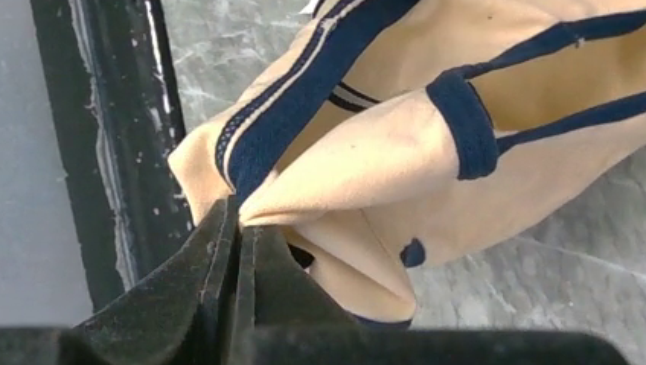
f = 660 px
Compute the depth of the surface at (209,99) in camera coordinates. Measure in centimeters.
42.0 cm.
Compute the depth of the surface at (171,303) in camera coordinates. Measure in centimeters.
8.6 cm.
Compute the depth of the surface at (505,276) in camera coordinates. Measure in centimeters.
34.9 cm.
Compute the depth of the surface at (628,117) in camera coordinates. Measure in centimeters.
20.9 cm.
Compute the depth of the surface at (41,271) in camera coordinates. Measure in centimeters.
53.3 cm.
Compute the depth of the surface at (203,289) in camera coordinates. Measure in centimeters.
9.2 cm.
